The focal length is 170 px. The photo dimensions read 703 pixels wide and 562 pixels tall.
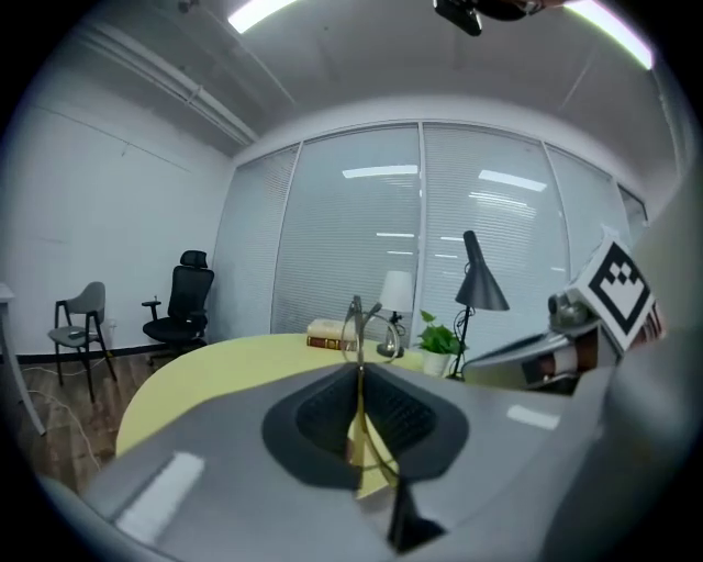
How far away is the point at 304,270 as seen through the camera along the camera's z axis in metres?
1.195

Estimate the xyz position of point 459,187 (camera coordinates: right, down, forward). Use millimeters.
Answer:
(690, -607, 894)

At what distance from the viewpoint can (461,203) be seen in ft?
2.910

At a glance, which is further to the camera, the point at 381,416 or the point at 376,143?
the point at 376,143

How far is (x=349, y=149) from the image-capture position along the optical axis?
1168 millimetres

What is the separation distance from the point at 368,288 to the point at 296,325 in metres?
0.623

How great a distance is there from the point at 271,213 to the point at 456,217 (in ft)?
4.860

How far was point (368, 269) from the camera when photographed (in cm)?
104.8

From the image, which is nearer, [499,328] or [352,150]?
[499,328]

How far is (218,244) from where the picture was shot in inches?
65.07

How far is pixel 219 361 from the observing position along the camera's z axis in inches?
16.21

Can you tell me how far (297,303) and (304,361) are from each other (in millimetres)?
704

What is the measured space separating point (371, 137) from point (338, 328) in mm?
1467

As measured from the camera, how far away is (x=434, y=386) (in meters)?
0.061

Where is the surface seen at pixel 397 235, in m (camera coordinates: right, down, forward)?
(0.270, -0.279, 1.007)

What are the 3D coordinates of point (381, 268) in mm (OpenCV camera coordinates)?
(172, -71, 1023)

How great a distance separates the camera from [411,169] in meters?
1.004

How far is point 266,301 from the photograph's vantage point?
4.279 feet

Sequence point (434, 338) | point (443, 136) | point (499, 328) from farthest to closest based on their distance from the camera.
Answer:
point (443, 136) → point (499, 328) → point (434, 338)

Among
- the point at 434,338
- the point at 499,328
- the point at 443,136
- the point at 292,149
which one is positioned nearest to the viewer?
the point at 434,338

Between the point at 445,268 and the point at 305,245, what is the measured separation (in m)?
0.972

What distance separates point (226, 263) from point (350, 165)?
160.1cm
